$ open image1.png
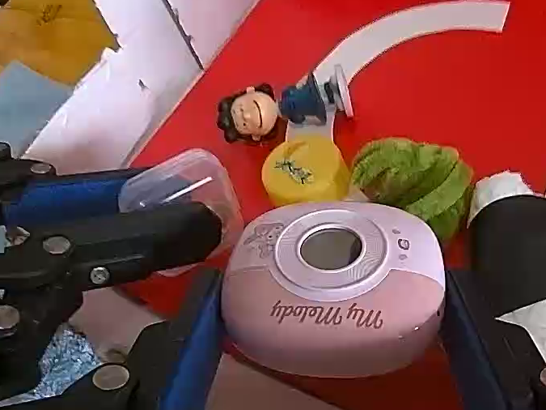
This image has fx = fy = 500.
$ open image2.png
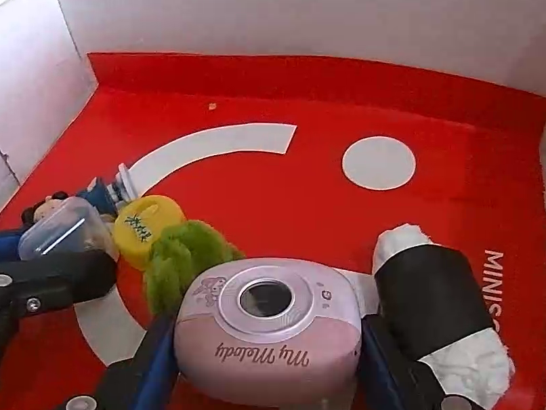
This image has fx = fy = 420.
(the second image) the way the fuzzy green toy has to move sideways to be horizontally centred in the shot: right.
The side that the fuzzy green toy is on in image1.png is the right.
